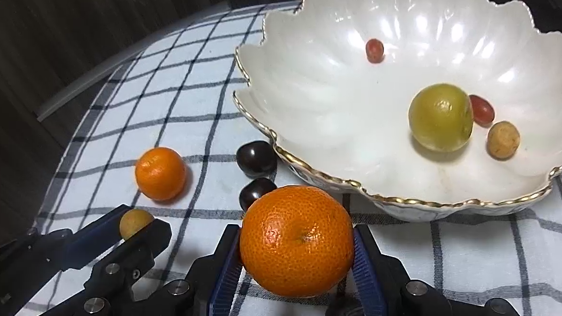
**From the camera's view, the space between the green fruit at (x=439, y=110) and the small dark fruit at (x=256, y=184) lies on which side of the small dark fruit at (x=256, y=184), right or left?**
Right

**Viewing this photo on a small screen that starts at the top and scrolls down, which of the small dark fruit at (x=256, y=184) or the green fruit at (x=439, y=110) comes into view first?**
The green fruit

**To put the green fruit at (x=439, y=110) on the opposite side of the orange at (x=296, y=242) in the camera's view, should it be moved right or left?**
Left

